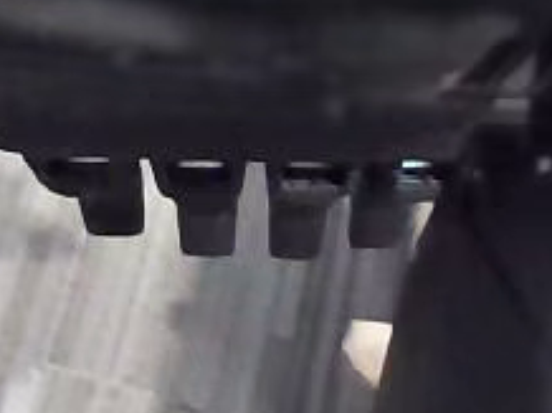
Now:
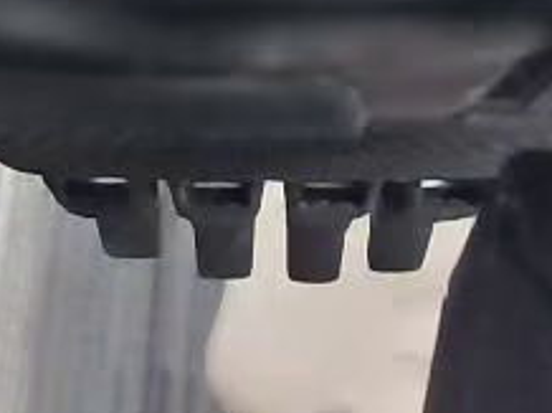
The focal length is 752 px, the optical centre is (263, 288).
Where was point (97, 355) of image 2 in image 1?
hidden
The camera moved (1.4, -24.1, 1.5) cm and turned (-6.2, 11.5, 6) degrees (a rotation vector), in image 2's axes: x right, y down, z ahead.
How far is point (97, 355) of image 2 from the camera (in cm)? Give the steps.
In image 1: hidden, so can't triangulate
Depth: about 65.1 cm
